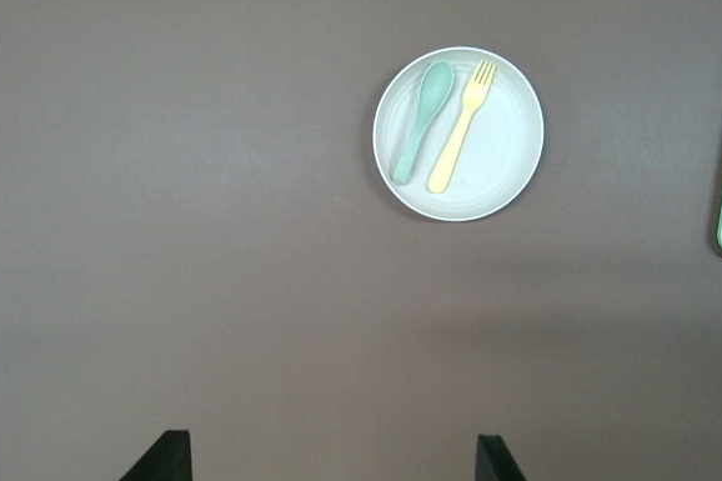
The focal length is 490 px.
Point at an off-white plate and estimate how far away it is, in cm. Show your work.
Location: (501, 151)
Edge pixels: (458, 48), (458, 220)
Size in pixels = 220 - 48 = 172 px
Actual size ≈ 20.0 cm
Distance from the camera = focal length × actual size / size in pixels = 490 × 20.0 / 172 = 57.0 cm
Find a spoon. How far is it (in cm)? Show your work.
Location: (437, 80)
Edge pixels: (403, 184), (443, 62)
Size in pixels = √((443 - 403)² + (184 - 62)²) = 128 px
Actual size ≈ 14.7 cm
Distance from the camera = focal length × actual size / size in pixels = 490 × 14.7 / 128 = 56.3 cm
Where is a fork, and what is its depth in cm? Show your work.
Location: (479, 85)
Edge pixels: (432, 192), (489, 61)
Size in pixels = √((489 - 432)² + (192 - 61)²) = 143 px
Actual size ≈ 16.4 cm
Distance from the camera = focal length × actual size / size in pixels = 490 × 16.4 / 143 = 56.2 cm
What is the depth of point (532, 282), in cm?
61.6
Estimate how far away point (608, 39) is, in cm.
56.5
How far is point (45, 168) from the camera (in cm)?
61.5
